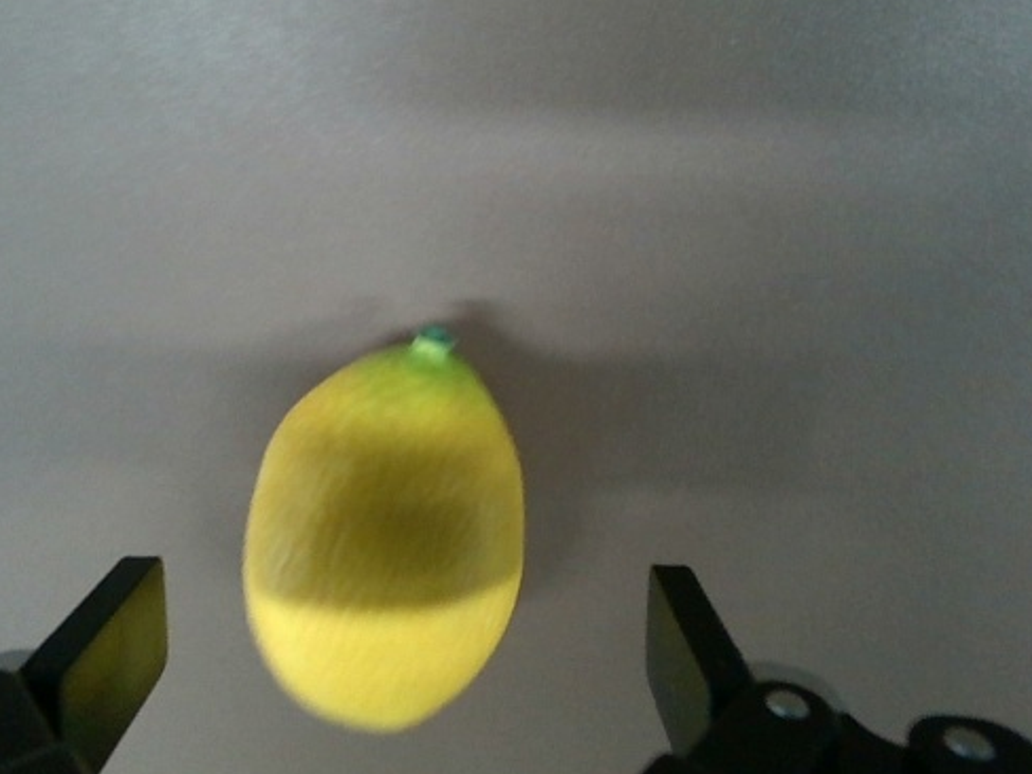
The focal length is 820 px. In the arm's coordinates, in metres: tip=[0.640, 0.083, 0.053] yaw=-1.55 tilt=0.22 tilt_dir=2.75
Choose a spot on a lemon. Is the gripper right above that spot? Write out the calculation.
Lemon: at (383, 527)
Going straight down, the gripper lands at: (407, 604)
Offset right in the image ≈ -0.005 m
Offset up in the image ≈ 0.016 m
Image right, in the arm's axes = (cos(yaw), sin(yaw)) = (cos(-1.55), sin(-1.55)) = (0.021, -1.000)
Image up, in the arm's axes = (-sin(yaw), cos(yaw)) = (1.000, 0.021)
Move = offset right * image right + offset up * image up = -0.005 * (0.021, -1.000) + 0.016 * (1.000, 0.021) = (0.016, 0.005) m
Goal = tip + move = (0.640, 0.083) + (0.016, 0.005) = (0.656, 0.088) m
Length of the move = sqrt(0.016^2 + 0.005^2) = 0.017 m
Lined up (within 0.02 m)? 0.017 < 0.02, so yes
